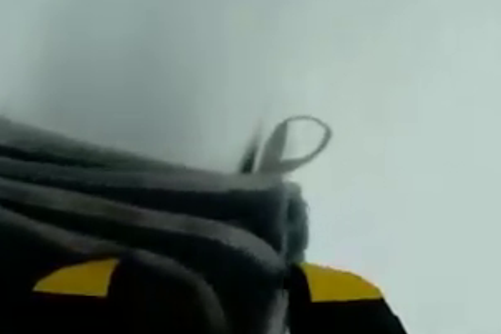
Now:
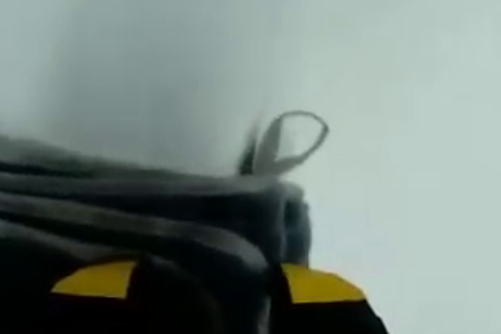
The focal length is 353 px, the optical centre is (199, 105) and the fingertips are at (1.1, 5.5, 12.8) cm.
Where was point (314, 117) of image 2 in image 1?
[318, 122]
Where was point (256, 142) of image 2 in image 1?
[259, 142]
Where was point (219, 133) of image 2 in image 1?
[221, 132]
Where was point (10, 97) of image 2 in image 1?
[11, 85]
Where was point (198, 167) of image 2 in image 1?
[200, 163]
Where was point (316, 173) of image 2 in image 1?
[316, 174]
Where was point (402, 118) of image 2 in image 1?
[398, 127]
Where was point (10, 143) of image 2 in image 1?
[17, 130]
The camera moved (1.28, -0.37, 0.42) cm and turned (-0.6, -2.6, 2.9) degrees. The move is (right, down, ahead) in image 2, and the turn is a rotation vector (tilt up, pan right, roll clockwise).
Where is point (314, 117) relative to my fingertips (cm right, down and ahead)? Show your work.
Same point in image 1: (318, 122)
Lens distortion: small
With the camera's turn undone = (318, 122) rotated by (0.6, 2.6, -2.9) degrees = (337, 112)
Shift in x = 337 − 314 = 23 px
Pixels from centre = 337 − 199 = 138 px
Depth = (focal length × move right − pixels from centre × move ahead) ÷ shift = (353 × 1.28 − 138 × 0.42) ÷ 23 = (451.84 − 57.96) ÷ 23 = 393.88 ÷ 23 = 17.1 cm
Right of the camera ≈ 5.8 cm
Down from the camera ≈ 0.6 cm
Offset = (right, down, depth) − fingertips = (5.8, 0.6, 17.1) − (1.1, 5.5, 12.8) = (4.7, -4.9, 4.3) cm
Between the fingers? no
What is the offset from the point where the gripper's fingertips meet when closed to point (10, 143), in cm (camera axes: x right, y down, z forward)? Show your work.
Same point in image 1: (17, 130)
Lens distortion: too large to triangulate
Depth ≈ 17.2 cm
Right of the camera ≈ -10.3 cm
Down from the camera ≈ 2.1 cm
Offset = (right, down, depth) − fingertips = (-10.3, 2.1, 17.2) − (1.1, 5.5, 12.8) = (-11.4, -3.4, 4.4) cm
Between the fingers? no
